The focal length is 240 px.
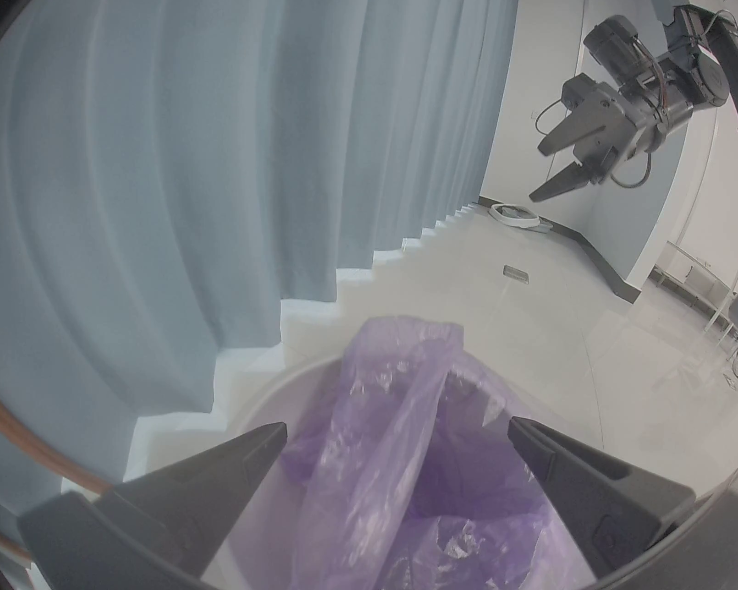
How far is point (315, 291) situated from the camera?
55.4 centimetres

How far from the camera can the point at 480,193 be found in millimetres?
1917

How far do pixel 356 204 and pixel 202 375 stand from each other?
20.02 inches

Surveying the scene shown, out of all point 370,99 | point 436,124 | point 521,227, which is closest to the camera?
point 370,99

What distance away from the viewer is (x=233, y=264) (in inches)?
13.11

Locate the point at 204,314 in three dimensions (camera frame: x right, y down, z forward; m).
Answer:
(-0.284, 0.031, 0.366)

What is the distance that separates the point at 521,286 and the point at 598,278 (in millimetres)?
809

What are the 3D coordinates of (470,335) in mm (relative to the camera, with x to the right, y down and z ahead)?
(260, 105, 568)

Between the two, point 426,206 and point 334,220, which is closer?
point 334,220

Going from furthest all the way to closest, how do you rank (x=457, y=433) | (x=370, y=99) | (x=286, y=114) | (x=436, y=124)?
(x=436, y=124)
(x=370, y=99)
(x=286, y=114)
(x=457, y=433)

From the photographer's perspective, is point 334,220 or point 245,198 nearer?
point 245,198

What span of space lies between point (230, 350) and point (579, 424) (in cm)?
74.1

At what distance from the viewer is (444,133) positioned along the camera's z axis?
31.52 inches

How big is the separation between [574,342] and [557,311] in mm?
167

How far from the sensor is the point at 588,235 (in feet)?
4.72

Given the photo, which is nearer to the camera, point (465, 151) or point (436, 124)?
point (436, 124)

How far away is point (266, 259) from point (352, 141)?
33.6cm

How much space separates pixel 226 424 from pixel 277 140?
19.45 inches

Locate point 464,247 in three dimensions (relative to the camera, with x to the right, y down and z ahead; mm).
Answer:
(446, -229, 1054)

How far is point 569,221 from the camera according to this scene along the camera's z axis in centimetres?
159.9

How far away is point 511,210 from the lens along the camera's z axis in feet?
5.63

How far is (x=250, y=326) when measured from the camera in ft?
1.34

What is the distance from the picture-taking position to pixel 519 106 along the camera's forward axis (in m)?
1.37
